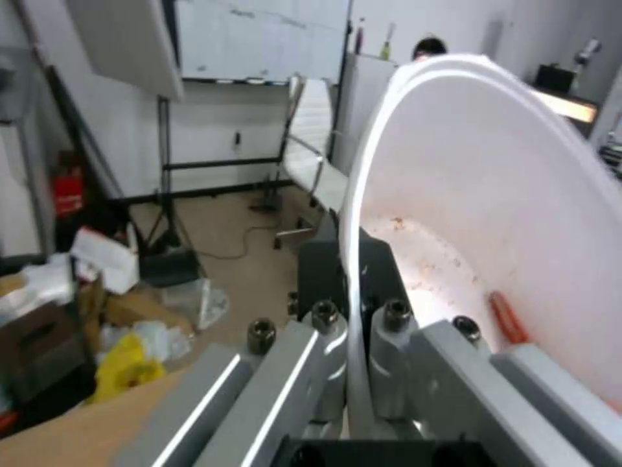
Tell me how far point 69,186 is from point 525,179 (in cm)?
251.5

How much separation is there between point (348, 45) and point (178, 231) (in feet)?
7.265

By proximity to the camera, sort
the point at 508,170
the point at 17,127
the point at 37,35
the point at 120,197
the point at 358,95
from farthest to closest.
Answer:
1. the point at 358,95
2. the point at 120,197
3. the point at 37,35
4. the point at 17,127
5. the point at 508,170

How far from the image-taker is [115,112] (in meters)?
2.329

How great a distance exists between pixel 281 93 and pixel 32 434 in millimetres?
2895

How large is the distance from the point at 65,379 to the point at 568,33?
7.096 m

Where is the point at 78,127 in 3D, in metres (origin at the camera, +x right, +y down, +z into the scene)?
(-1.573, -0.538, 2.118)

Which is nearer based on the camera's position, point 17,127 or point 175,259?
point 17,127

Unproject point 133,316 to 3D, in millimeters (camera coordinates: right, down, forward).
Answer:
(-860, 304, 1517)

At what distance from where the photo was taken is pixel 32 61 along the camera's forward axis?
1733 mm

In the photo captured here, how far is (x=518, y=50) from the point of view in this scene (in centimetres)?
479.9

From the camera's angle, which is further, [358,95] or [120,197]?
[358,95]

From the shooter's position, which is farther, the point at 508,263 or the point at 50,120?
the point at 50,120

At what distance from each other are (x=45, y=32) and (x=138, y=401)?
2.286 metres

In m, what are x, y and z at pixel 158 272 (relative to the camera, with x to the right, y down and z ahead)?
(-0.939, 0.182, 1.938)

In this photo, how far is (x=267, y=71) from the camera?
2.736 m

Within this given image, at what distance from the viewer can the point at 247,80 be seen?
8.669 feet

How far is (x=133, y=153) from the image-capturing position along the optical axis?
8.196ft

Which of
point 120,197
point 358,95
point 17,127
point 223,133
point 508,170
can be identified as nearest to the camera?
point 508,170

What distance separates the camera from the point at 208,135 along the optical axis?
281.6 centimetres

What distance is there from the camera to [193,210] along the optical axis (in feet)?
9.050

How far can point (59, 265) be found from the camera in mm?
959

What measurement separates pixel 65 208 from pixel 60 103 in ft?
1.653
